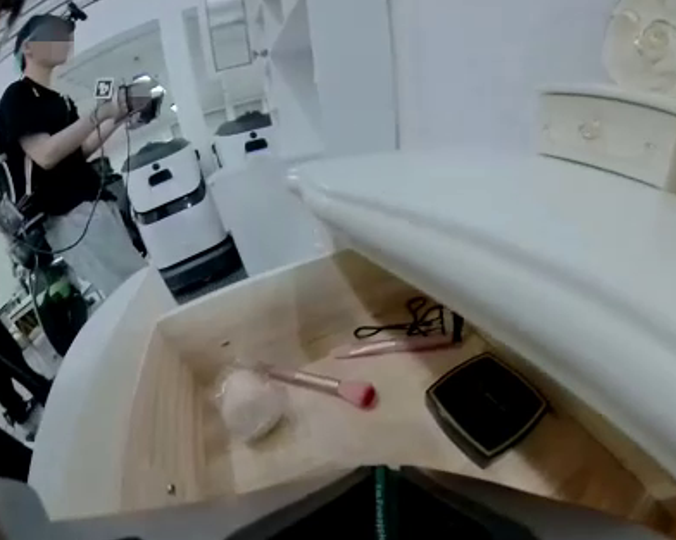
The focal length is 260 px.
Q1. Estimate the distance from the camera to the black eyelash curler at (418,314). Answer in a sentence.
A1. The distance between the lens and the black eyelash curler at (418,314) is 227 millimeters.

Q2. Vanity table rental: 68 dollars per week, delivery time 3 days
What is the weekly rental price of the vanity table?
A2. 68 dollars

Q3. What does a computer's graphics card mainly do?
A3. It processes and produces the images shown on the screen.

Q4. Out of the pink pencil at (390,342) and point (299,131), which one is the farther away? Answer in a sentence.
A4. Of the two, the pink pencil at (390,342) and point (299,131), the farther is point (299,131).

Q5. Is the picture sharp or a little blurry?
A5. A little blurry

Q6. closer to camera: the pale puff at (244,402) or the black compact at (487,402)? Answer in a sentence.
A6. In the comparison between the pale puff at (244,402) and the black compact at (487,402), the closer to the camera is the black compact.

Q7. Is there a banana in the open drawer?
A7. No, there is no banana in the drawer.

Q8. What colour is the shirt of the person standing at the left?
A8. The person's shirt is black.

